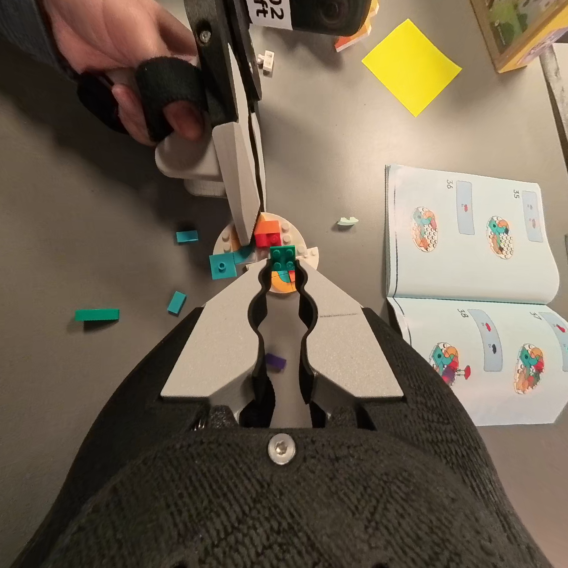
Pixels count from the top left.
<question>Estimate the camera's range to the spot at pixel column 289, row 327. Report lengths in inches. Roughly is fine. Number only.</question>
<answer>8</answer>
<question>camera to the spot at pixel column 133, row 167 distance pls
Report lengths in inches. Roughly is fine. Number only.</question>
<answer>8</answer>
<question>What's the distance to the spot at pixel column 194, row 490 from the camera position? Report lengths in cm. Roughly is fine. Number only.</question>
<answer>4</answer>
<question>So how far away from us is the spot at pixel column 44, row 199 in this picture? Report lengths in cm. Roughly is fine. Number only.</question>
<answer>18</answer>
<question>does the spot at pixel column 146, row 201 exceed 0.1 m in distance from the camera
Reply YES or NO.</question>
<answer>YES</answer>
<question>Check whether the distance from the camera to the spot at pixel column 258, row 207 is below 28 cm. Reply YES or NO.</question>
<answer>YES</answer>
